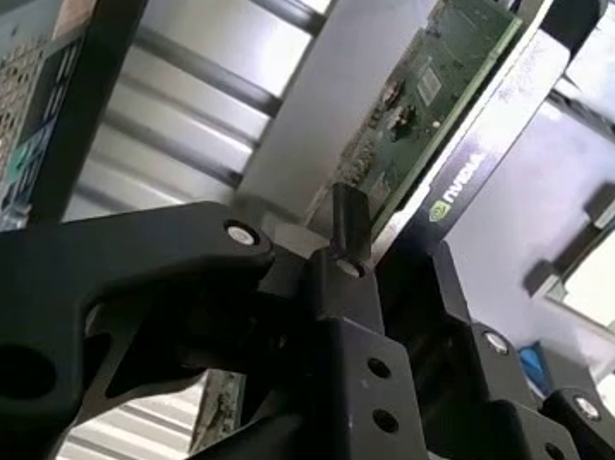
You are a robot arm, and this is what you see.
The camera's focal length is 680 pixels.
Between the spot at <614, 217> and the spot at <533, 411>, the one closer to the camera is the spot at <533, 411>.
The distance between the lens and the spot at <349, 417> is 7.6 centimetres.
Measured from the camera, the spot at <121, 309> is 9.1 centimetres away.
The spot at <382, 392> sits 8.4 centimetres from the camera.
The spot at <170, 136> is at a depth of 30.6 centimetres.
